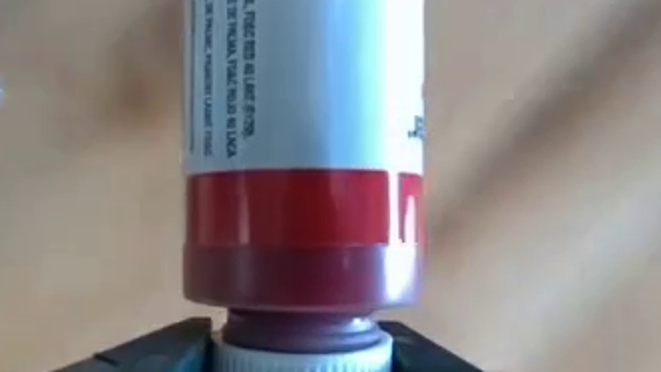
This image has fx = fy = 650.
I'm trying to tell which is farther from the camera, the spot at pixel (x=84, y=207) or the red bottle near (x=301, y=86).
spot at pixel (x=84, y=207)
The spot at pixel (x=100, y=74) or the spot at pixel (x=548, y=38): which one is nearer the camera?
spot at pixel (x=100, y=74)
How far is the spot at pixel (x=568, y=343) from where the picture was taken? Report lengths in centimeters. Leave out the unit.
16.5
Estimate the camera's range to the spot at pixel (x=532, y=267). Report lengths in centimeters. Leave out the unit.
16.0
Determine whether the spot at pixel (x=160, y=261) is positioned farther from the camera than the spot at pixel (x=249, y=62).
Yes
